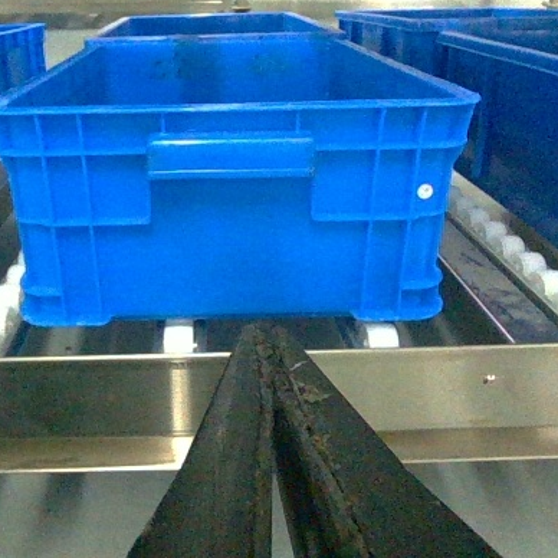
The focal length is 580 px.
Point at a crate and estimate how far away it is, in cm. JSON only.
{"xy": [227, 176], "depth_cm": 36.2}
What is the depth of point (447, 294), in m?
0.46
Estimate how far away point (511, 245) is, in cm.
54.7
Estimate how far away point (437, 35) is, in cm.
76.2
